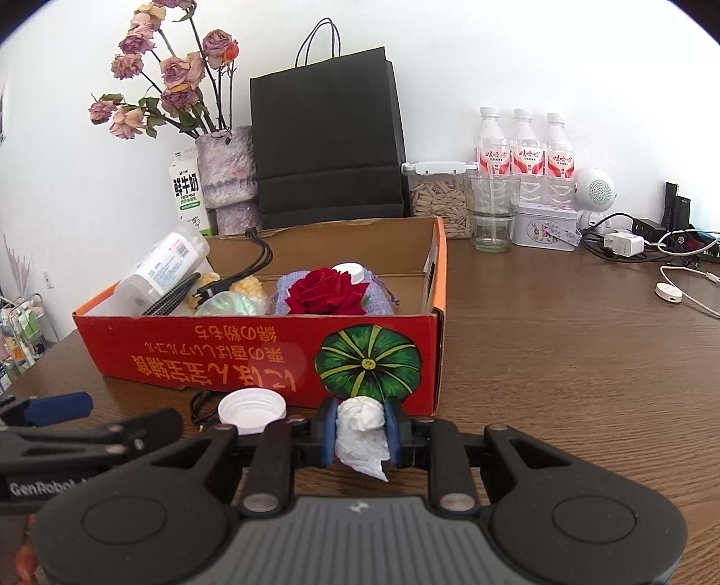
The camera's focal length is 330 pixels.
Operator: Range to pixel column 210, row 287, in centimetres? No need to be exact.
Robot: around 25 centimeters
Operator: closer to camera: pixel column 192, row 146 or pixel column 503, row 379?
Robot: pixel column 503, row 379
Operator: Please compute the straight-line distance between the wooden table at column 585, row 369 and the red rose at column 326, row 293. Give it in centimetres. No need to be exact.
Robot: around 20 centimeters
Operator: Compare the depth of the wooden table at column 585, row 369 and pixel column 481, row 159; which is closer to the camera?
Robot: the wooden table at column 585, row 369
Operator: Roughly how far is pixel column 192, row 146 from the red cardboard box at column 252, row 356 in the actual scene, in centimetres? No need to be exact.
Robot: around 69 centimeters
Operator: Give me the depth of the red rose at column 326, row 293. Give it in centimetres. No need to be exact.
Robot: around 21 centimeters
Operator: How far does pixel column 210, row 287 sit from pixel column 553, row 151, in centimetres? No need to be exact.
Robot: around 56 centimeters
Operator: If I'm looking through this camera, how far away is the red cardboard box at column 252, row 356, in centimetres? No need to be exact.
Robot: around 19 centimeters
